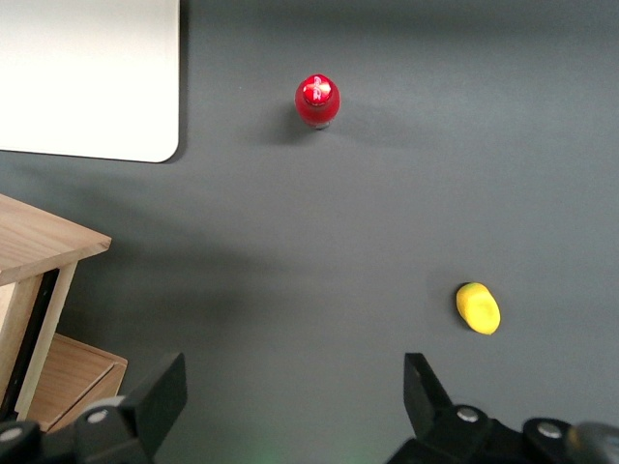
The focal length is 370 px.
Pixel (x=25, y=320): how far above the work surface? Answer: about 24.1 cm
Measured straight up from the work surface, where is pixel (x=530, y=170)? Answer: about 0.0 cm
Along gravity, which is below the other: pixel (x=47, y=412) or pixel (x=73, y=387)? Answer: pixel (x=73, y=387)
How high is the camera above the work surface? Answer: about 56.1 cm
